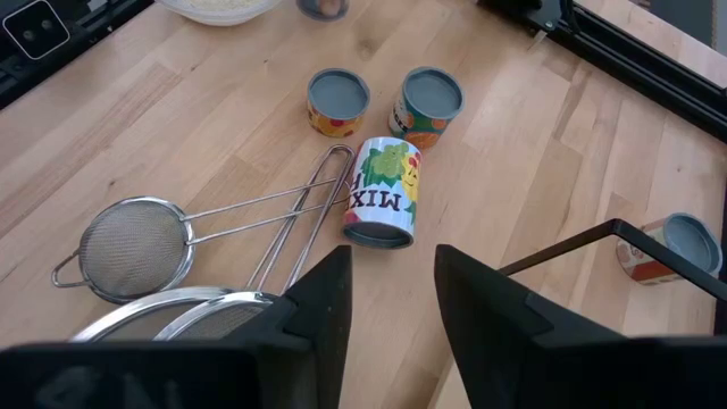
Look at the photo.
Query: The can at column 379, row 216 — how long is it? Tell me briefly.
Result: In real life, the can at column 379, row 216 is about 10.1 centimeters long.
Query: How wide does the can at column 379, row 216 measure? Tell me briefly.
Result: The estimated width of the can at column 379, row 216 is 5.9 centimeters.
Query: Let me know the depth of the can at column 379, row 216. Tell me briefly.
Result: From the viewpoint of this photo, the can at column 379, row 216 is 29.7 centimeters away.
